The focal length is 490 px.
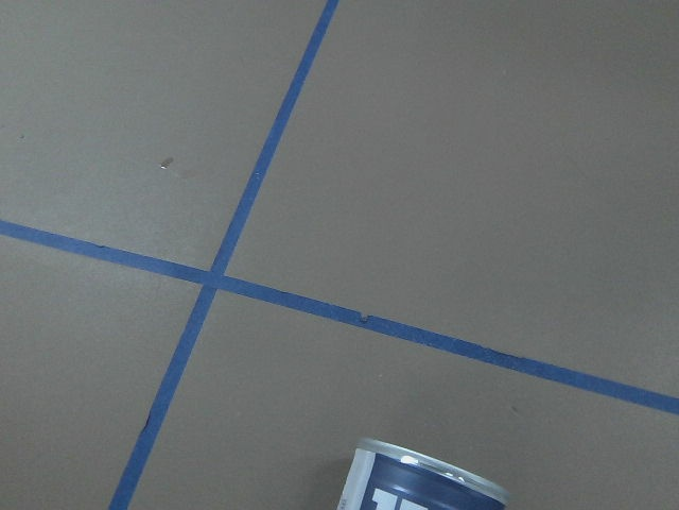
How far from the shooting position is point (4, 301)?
0.319m

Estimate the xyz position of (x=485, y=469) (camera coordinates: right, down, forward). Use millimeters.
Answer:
(83, 120, 279)

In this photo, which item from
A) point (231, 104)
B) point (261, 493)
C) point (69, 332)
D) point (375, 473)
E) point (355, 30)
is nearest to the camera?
point (375, 473)

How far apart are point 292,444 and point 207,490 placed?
0.171 ft

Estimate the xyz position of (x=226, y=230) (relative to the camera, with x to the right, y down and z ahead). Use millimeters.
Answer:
(-79, -19, 343)

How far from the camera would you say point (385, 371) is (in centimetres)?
30.2

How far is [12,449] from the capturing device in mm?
281

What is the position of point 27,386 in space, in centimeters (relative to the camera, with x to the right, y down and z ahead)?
(-18.9, 7.8, 29.7)

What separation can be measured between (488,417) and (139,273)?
0.786 feet

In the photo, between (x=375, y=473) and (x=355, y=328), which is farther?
(x=355, y=328)

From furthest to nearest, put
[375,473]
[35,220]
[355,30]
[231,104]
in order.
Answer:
[355,30] → [231,104] → [35,220] → [375,473]

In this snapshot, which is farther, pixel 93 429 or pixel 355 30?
pixel 355 30

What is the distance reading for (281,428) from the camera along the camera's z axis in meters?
0.288

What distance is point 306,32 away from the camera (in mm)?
426

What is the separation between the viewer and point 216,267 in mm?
331

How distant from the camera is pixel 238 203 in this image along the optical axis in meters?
0.352

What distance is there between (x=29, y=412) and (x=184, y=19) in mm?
335

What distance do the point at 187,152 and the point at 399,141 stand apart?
0.161m

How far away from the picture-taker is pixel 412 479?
0.212m

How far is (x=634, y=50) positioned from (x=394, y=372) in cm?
35.1

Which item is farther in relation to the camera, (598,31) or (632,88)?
(598,31)

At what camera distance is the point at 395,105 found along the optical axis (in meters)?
0.392

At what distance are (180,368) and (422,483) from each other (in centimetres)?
16.4
